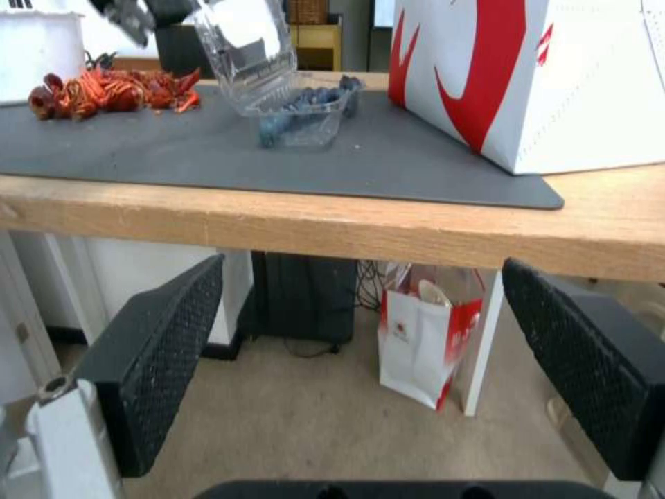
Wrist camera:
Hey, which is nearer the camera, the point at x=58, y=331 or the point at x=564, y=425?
The point at x=564, y=425
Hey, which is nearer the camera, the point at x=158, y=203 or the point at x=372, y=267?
The point at x=158, y=203
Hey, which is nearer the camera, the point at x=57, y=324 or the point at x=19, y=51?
The point at x=19, y=51
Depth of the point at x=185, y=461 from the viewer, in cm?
100.2 cm
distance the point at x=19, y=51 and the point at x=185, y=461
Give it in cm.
86.9 cm
